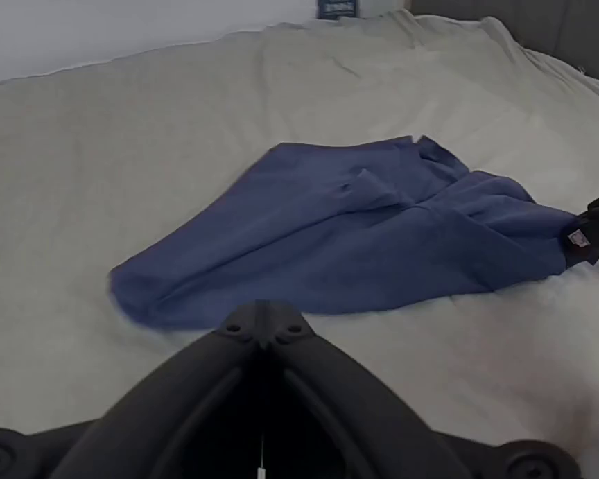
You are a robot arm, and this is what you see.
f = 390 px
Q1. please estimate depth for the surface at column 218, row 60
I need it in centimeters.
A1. 84.8 cm.

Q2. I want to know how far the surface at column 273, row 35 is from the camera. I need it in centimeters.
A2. 99.6 cm.

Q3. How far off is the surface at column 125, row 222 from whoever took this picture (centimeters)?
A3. 43.8 cm.

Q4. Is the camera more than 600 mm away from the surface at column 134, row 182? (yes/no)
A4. No.

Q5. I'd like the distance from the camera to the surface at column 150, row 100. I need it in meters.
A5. 0.682 m.

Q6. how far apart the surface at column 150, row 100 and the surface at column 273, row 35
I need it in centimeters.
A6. 49.4 cm.

